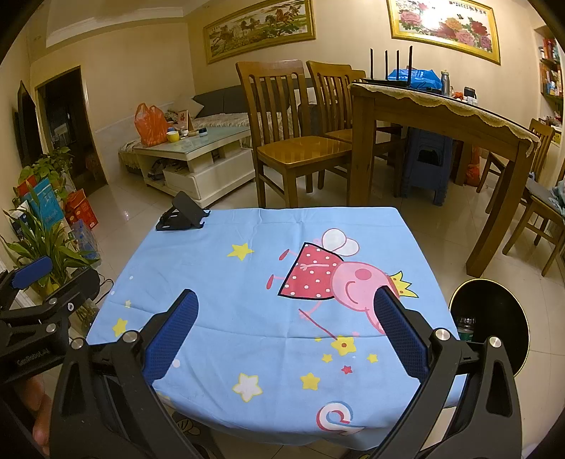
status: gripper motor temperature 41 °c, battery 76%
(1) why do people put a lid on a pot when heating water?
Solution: a lid keeps the heat and steam in, so the water boils faster.
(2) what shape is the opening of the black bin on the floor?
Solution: round
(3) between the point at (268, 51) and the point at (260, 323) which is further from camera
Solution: the point at (268, 51)
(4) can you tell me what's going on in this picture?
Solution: black gripper fingers reach over a table with a light blue cartoon cloth, in a living room with wooden chairs, a taller table, plants and framed flower and animal pictures.
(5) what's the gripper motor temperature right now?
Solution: the gripper motor is at 41 °c.
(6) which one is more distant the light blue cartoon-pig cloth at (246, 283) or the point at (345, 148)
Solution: the point at (345, 148)
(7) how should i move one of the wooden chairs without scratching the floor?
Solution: lift it by the seat and backrest rather than dragging it across the tiles.
